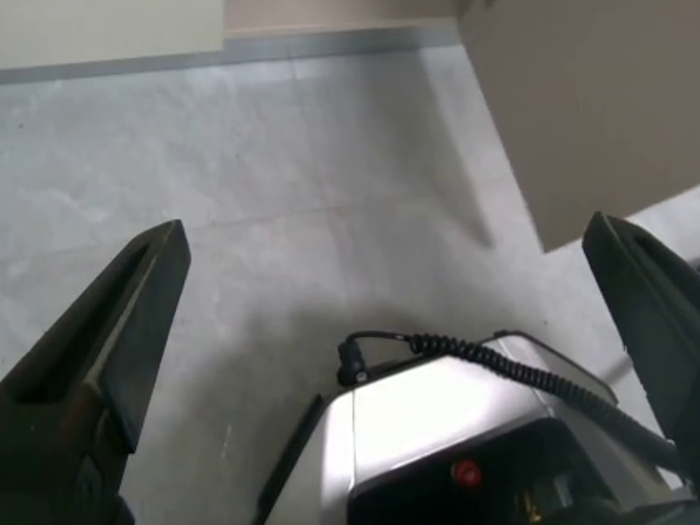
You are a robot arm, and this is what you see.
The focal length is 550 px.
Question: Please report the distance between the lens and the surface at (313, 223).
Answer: 851 millimeters from the camera.

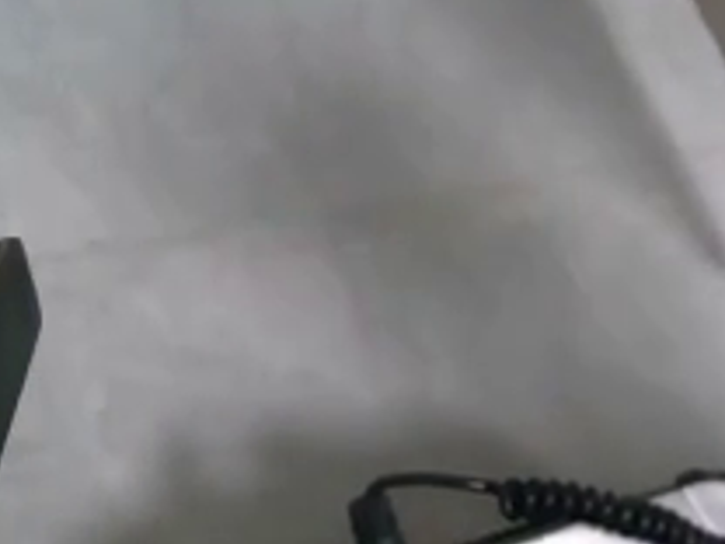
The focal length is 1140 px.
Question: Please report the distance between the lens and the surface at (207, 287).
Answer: 830 millimeters from the camera.

